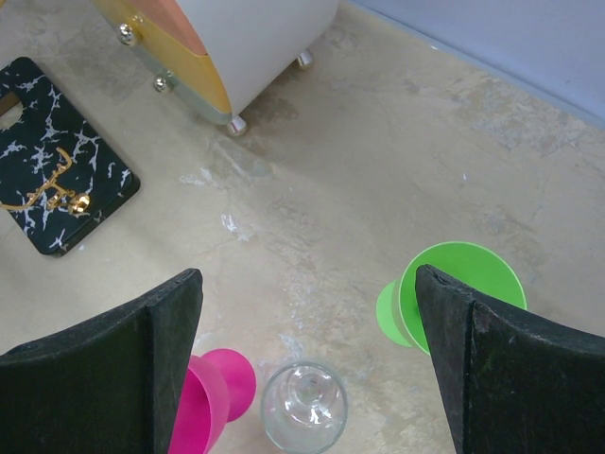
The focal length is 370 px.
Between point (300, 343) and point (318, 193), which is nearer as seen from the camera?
point (300, 343)

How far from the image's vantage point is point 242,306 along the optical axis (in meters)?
0.417

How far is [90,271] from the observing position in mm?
438

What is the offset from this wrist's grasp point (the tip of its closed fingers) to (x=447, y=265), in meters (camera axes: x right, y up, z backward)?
(0.102, -0.008, -0.119)

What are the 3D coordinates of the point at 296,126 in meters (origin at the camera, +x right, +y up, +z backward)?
(-0.016, 0.134, -0.470)

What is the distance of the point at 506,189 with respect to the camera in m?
0.434

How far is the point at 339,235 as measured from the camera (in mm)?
432

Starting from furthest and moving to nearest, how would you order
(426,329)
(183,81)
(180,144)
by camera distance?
(180,144) → (183,81) → (426,329)

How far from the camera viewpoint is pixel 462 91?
1.541 ft

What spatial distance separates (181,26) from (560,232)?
0.436 metres

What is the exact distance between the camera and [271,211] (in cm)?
44.4

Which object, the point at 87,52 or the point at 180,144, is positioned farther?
the point at 87,52

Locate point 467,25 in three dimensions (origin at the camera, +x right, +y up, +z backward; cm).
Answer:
(20.5, 26.7, -47.3)

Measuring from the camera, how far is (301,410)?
342mm

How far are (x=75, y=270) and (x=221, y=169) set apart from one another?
21.2 cm

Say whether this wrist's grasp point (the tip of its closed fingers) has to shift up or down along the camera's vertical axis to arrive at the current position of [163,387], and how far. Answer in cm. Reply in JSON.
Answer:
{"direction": "down", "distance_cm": 3.0}

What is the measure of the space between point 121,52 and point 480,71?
48.9 centimetres

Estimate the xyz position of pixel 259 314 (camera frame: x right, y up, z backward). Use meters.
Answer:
(-0.055, -0.092, -0.414)

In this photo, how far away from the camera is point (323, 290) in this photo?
1.367 feet

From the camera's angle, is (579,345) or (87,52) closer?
(579,345)

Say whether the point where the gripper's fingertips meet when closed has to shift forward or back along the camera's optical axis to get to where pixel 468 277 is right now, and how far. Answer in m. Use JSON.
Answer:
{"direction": "forward", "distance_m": 0.128}

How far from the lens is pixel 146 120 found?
485mm

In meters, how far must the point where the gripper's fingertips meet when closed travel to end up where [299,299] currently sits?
0.273

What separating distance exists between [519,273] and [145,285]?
0.425m

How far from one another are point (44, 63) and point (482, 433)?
66.2 centimetres

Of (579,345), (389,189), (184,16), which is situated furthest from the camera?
(389,189)
